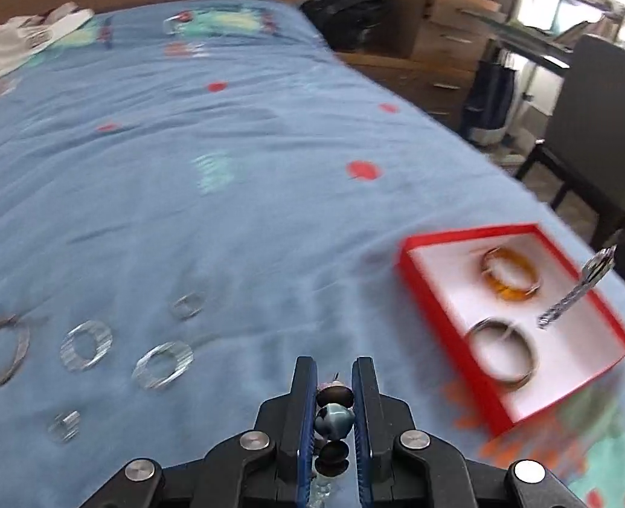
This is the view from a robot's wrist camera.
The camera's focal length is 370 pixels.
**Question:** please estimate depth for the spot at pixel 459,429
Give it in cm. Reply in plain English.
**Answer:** The estimated depth of the spot at pixel 459,429 from the camera is 23.9 centimetres.

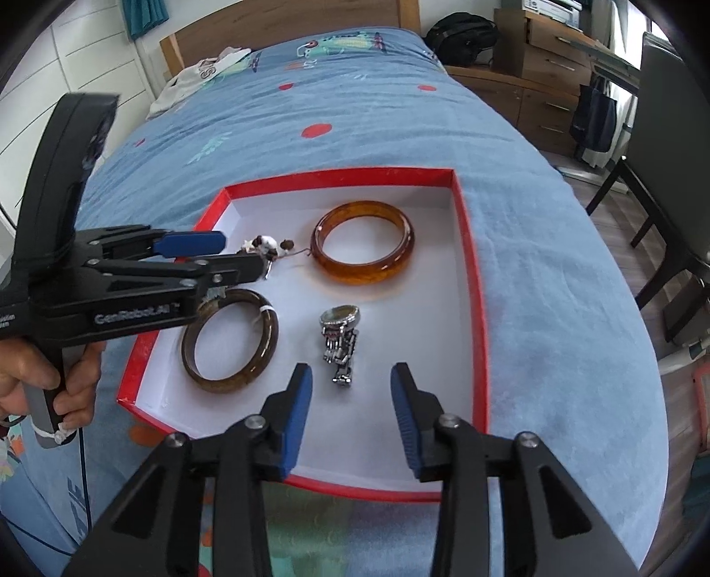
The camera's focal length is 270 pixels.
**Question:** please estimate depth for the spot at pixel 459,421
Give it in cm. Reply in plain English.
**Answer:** The estimated depth of the spot at pixel 459,421 from the camera is 7.4 centimetres.

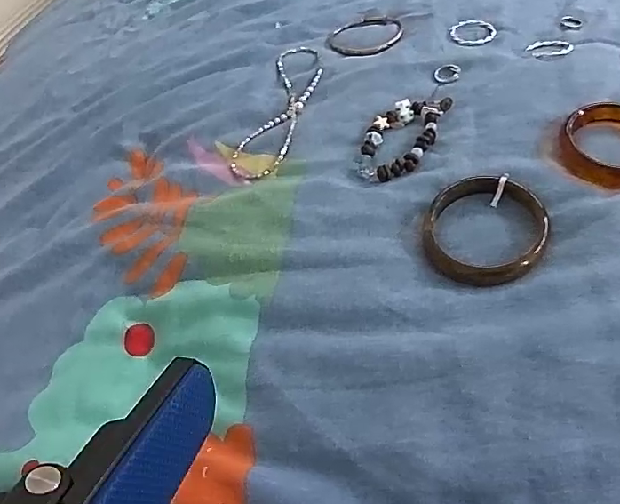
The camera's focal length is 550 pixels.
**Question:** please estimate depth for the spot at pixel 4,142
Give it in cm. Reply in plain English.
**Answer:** The estimated depth of the spot at pixel 4,142 from the camera is 51.1 centimetres.

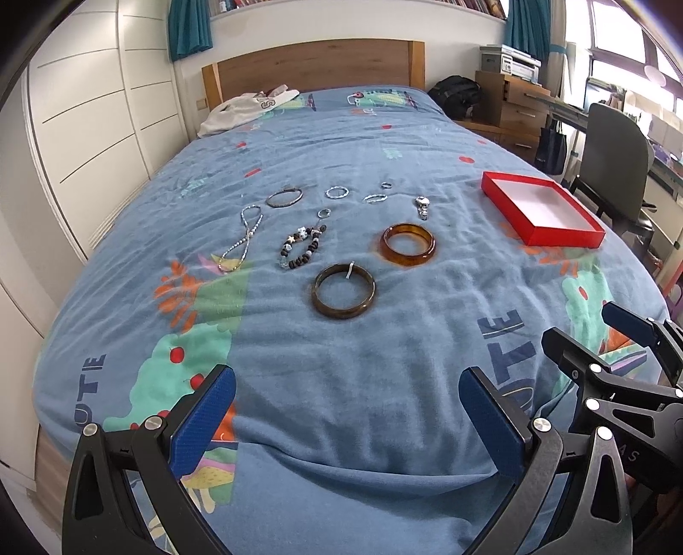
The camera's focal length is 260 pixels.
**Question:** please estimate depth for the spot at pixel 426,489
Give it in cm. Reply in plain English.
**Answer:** The estimated depth of the spot at pixel 426,489 from the camera is 16.0 centimetres.

